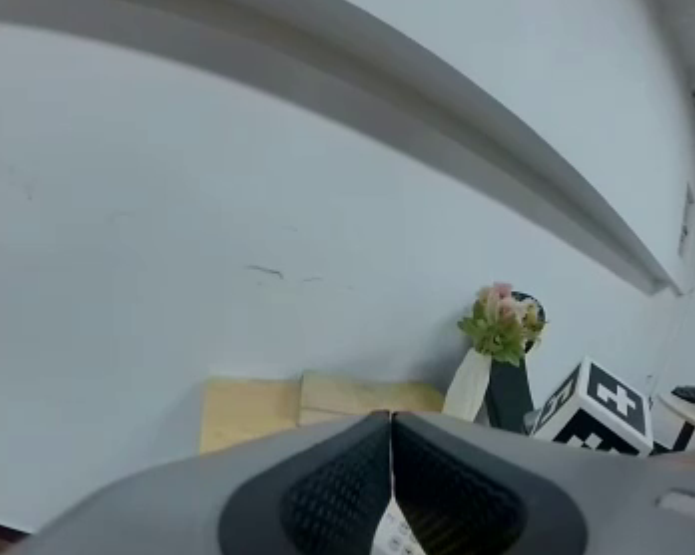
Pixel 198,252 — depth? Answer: Roughly 23.5 inches.
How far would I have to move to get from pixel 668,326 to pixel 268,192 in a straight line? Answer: Just about 151.0 inches.
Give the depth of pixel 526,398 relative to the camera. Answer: It's 34.5 inches away.
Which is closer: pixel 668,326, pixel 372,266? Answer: That's pixel 372,266.
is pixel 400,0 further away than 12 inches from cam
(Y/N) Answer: Y.
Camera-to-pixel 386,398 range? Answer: Pixel 386,398 sits about 25.8 inches away.
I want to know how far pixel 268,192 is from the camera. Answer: 24.4 inches from the camera.
